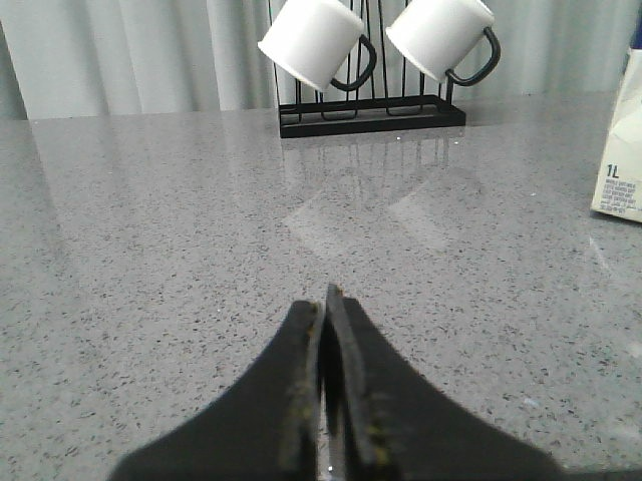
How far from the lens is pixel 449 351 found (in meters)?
0.229

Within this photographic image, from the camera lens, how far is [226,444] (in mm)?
61

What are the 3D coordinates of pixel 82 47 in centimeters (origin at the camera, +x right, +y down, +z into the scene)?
(-34.0, -24.3, 70.6)

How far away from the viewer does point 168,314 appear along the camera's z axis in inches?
10.55

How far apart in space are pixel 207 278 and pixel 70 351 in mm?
83

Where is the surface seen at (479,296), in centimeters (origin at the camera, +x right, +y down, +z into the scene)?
(8.6, 4.2, 26.9)

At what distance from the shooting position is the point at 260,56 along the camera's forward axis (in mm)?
737

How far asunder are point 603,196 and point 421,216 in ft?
0.400

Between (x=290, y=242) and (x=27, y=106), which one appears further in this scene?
(x=27, y=106)

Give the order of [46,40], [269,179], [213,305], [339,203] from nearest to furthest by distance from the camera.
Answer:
[213,305] → [339,203] → [269,179] → [46,40]

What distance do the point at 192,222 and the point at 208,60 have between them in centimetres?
44.0

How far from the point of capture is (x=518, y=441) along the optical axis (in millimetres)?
64

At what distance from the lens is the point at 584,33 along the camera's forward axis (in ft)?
2.403

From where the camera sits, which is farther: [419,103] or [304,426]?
[419,103]

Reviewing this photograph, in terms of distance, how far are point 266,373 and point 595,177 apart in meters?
0.423

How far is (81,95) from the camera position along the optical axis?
28.80 inches

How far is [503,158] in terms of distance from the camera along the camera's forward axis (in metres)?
0.481

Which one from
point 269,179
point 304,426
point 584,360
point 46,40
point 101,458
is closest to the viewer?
point 304,426

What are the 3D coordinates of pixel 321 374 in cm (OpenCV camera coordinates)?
(0.0, 3.2, 10.0)

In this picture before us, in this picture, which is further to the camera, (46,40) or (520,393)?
(46,40)

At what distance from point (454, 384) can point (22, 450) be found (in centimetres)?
17.4

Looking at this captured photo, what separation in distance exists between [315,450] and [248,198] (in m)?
0.351

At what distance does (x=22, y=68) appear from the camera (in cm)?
71.3
